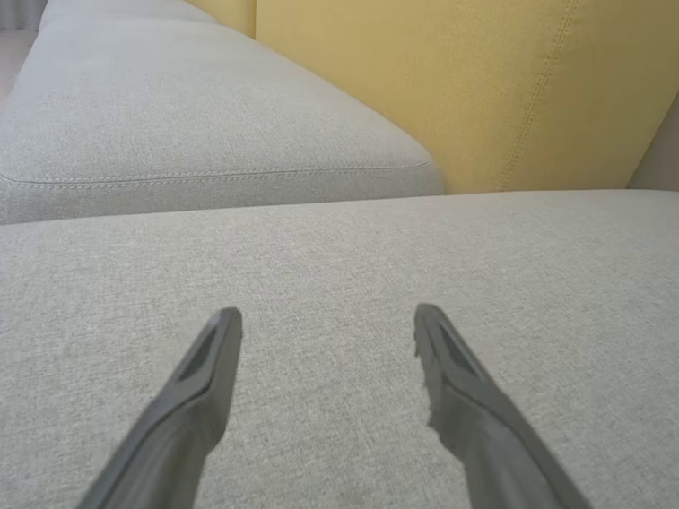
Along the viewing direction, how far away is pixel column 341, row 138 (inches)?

22.3 in

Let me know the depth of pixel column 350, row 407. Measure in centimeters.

16.9 cm

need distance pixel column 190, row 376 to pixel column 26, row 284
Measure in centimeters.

18.1 cm

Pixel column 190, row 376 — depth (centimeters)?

8.4 cm

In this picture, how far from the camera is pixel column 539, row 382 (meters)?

0.195 m

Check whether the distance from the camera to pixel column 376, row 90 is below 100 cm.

yes

